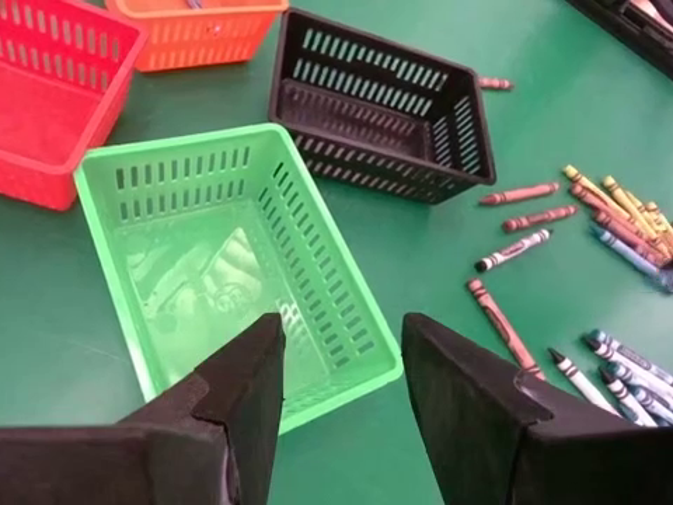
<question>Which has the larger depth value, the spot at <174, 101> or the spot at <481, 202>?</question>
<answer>The spot at <481, 202>.</answer>
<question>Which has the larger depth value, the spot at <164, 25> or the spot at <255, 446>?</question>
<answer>The spot at <164, 25>.</answer>
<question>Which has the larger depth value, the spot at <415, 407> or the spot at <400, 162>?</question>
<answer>The spot at <400, 162>.</answer>
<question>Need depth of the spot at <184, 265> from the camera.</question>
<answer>Approximately 254 millimetres.</answer>
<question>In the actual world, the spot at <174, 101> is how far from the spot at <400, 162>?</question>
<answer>Approximately 159 millimetres.</answer>
